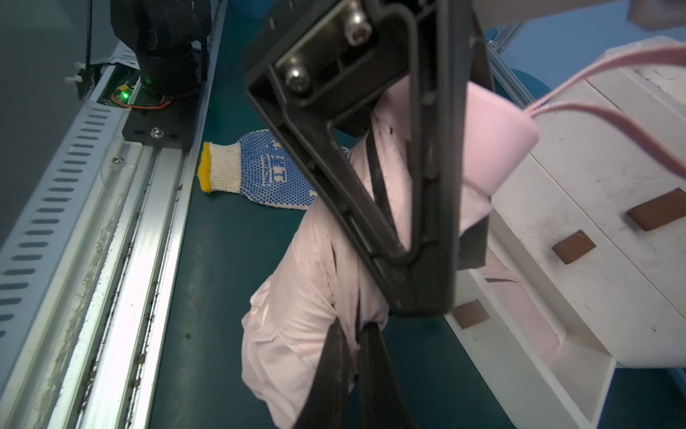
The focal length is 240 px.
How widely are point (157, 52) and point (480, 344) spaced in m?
0.496

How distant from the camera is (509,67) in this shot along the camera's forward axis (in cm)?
68.7

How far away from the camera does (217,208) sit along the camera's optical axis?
0.295 meters

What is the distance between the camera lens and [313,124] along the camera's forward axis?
82 mm

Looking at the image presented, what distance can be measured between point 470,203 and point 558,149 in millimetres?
278

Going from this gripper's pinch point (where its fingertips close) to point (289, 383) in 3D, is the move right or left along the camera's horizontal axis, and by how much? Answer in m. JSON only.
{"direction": "left", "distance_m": 0.021}

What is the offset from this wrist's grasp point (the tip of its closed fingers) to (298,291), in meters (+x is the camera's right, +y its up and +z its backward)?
(-0.018, 0.018, -0.004)

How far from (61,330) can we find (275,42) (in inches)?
11.09

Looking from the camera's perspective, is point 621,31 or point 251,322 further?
point 621,31

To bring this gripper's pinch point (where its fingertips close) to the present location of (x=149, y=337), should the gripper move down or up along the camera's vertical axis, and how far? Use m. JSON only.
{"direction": "down", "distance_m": 0.058}

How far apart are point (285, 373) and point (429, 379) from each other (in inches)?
9.69

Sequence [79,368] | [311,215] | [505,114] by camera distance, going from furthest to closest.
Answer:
[79,368] > [311,215] > [505,114]

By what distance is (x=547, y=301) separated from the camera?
354mm

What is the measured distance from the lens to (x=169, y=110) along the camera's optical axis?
0.336m

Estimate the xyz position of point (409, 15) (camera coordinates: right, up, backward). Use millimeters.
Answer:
(17, 43, -59)

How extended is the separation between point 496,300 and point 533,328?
146 millimetres

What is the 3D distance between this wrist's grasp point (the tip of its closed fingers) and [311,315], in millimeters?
16

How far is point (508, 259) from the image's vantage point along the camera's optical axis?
371 millimetres

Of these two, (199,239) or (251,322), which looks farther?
(199,239)

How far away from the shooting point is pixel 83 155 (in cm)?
27.5

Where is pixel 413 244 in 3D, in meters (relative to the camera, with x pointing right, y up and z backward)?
(0.023, -0.011, -0.076)

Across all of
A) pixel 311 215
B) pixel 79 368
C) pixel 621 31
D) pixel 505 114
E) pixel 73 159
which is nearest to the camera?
pixel 505 114

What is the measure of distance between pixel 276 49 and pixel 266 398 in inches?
4.81

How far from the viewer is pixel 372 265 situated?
0.085 m

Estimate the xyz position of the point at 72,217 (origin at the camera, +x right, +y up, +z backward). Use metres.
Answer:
(-0.270, -0.011, -0.240)

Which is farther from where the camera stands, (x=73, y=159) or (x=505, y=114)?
(x=73, y=159)

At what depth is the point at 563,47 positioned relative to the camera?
22.81 inches
